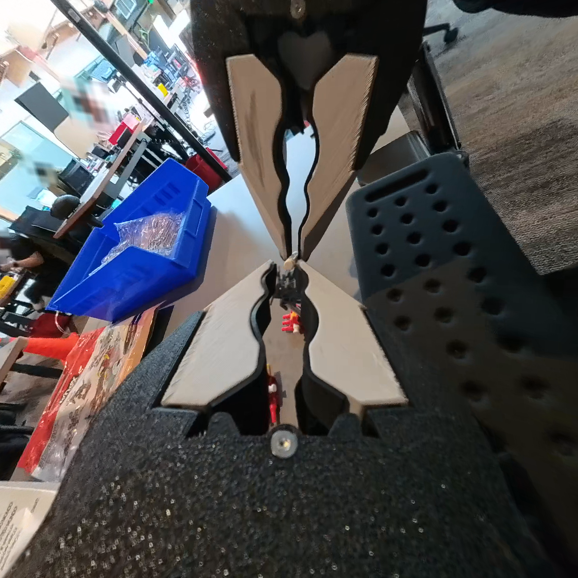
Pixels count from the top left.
Query: Is the dark toy assembly at (287, 286) farther from the camera than point (470, 132)? Answer yes or no.
Result: No.
Query: Could you estimate how far point (57, 504) is from the camera, in centimetres?
Result: Point (57, 504) sits about 5 cm away.
Query: Judging from the image, how far is the dark toy assembly at (287, 286) from point (470, 132), in centimetres?
Result: 142 cm or so.
